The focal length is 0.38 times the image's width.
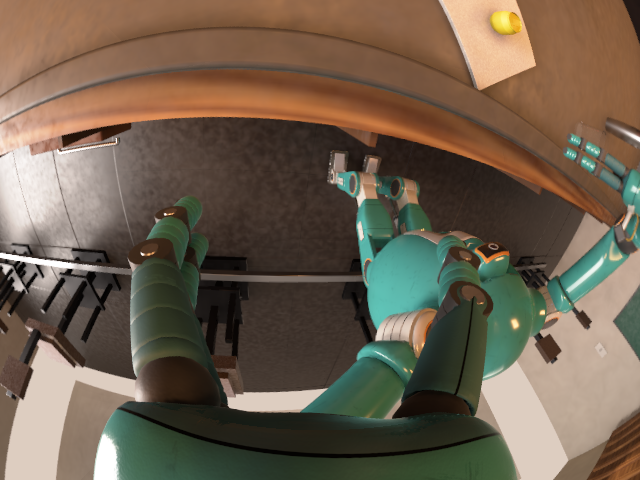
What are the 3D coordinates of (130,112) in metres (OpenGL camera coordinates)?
(-0.362, 0.244, -0.317)

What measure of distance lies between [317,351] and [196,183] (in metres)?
2.068

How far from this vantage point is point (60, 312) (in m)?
1.557

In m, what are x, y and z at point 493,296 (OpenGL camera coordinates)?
(0.330, -0.107, -0.370)

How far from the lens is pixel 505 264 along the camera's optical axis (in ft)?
1.365

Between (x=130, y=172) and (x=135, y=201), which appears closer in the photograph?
(x=130, y=172)

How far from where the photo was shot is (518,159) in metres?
0.521

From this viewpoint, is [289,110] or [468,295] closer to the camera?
[468,295]

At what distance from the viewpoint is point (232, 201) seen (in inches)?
52.72

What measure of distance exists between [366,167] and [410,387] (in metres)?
1.386

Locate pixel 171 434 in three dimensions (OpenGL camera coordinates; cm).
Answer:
(-2.1, -2.8, -2.2)

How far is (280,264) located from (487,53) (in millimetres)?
1593

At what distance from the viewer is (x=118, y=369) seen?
90.80 inches

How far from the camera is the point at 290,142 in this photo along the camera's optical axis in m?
1.209

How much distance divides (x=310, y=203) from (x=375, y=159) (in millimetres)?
465

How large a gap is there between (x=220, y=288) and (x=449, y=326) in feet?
4.744

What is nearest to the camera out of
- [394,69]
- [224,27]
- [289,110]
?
[224,27]

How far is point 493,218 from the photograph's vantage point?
5.899ft

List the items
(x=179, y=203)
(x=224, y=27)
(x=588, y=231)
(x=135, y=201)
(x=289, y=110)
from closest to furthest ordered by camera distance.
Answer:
(x=179, y=203)
(x=224, y=27)
(x=289, y=110)
(x=135, y=201)
(x=588, y=231)

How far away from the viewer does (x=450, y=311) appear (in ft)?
0.237

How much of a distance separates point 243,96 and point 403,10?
306 millimetres

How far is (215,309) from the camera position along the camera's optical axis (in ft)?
4.493
